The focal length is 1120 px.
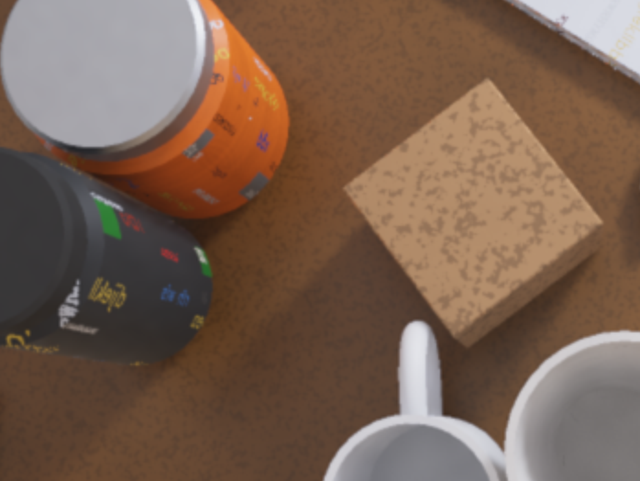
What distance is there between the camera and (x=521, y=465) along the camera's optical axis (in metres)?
0.37

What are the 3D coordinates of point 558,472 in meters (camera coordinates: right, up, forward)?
(0.097, -0.095, 0.445)

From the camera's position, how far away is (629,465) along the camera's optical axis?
1.461 feet

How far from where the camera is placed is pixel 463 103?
430mm

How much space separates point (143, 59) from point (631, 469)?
0.816ft

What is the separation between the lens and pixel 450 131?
1.407 feet

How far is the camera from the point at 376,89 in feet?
1.64

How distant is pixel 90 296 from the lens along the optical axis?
0.39 meters

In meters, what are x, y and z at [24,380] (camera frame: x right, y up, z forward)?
(-0.130, -0.063, 0.514)

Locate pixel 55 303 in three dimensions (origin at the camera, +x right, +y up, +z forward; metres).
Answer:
(-0.085, -0.021, 0.375)

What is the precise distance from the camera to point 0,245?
0.37 metres

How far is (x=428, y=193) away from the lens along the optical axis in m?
0.43

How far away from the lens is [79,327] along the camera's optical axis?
396mm
